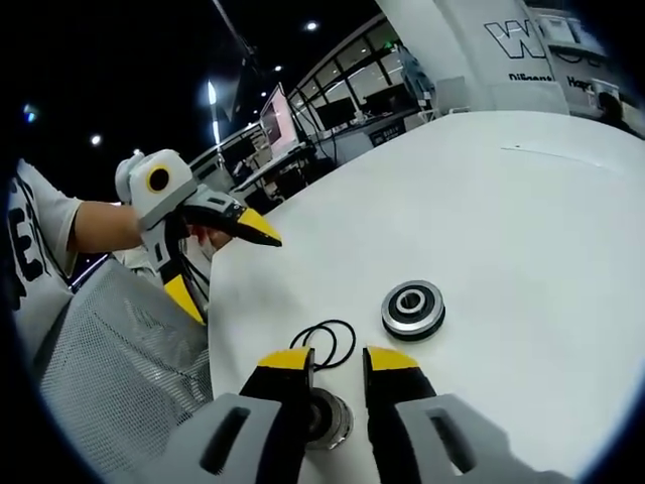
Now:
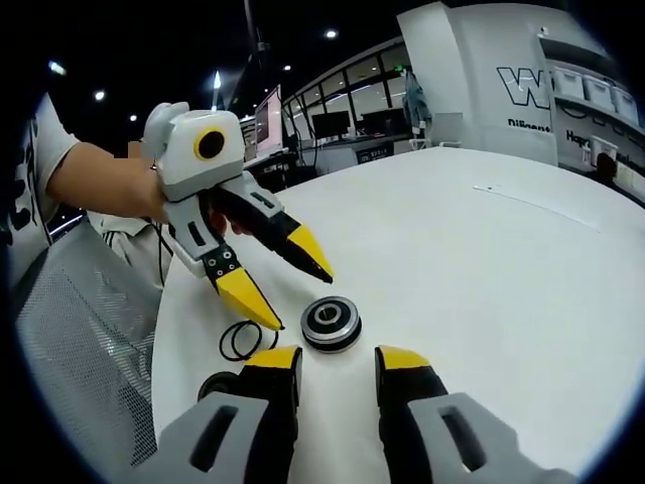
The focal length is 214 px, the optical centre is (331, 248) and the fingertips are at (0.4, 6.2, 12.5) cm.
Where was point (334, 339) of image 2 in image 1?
[420, 329]
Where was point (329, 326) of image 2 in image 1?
[413, 314]
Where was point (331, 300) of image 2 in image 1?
[411, 286]
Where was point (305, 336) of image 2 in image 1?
[388, 328]
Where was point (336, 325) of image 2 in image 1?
[421, 312]
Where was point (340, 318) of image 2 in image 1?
[424, 304]
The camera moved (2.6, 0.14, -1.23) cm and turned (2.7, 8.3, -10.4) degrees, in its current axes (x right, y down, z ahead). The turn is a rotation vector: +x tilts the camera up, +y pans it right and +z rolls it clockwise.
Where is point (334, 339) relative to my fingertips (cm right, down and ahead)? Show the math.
Match in image 1: (420, 329)
Lens distortion: too large to triangulate
Depth by eye ≈ 13.1 cm
Right of the camera ≈ 0.2 cm
Down from the camera ≈ 6.0 cm
From the fingertips = (right, down, depth) - fingertips = (0.2, 6.0, 13.1) - (0.4, 6.2, 12.5) = (-0.2, -0.2, 0.6) cm
Between the fingers? maybe
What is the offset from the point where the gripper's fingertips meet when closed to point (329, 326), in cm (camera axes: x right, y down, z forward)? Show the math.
Match in image 1: (413, 314)
Lens distortion: too large to triangulate
Depth by eye ≈ 13.7 cm
Right of the camera ≈ -0.1 cm
Down from the camera ≈ 5.2 cm
From the fingertips = (right, down, depth) - fingertips = (-0.1, 5.2, 13.7) - (0.4, 6.2, 12.5) = (-0.5, -1.0, 1.2) cm
Between the fingers? maybe
